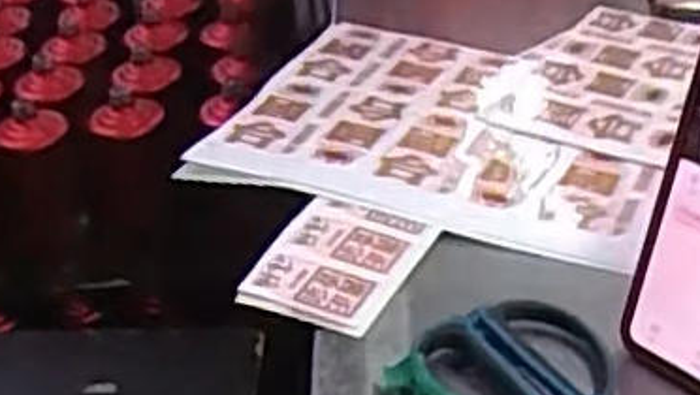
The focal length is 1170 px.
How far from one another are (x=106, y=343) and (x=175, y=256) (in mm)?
129

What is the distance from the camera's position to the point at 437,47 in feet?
2.654

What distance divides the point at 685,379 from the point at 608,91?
292 millimetres

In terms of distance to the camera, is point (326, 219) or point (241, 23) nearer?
point (326, 219)

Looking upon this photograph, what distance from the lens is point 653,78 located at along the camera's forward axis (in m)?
0.777

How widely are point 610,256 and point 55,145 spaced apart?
760 mm

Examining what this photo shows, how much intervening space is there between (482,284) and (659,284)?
0.114m

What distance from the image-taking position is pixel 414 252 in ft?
2.005

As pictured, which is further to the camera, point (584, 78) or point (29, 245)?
point (29, 245)

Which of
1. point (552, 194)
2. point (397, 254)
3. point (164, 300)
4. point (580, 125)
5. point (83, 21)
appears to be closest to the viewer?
point (397, 254)

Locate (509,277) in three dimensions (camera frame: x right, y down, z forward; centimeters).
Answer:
(8.3, 4.2, 61.0)

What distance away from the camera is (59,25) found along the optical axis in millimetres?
1436

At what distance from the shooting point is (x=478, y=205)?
0.642 m

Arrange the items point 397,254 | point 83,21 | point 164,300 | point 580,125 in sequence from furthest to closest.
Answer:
point 83,21
point 164,300
point 580,125
point 397,254

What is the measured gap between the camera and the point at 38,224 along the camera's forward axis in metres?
1.261

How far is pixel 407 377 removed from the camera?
521mm

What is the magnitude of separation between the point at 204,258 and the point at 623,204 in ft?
2.114

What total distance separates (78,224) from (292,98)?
58.3 cm

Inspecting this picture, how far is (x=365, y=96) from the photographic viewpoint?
0.742m

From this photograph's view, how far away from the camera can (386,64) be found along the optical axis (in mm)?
790

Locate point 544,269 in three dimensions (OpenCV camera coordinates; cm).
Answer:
(10.1, 3.8, 60.8)

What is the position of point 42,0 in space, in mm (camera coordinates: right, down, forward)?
(-414, -264, 1568)

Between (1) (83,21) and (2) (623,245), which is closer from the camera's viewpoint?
(2) (623,245)
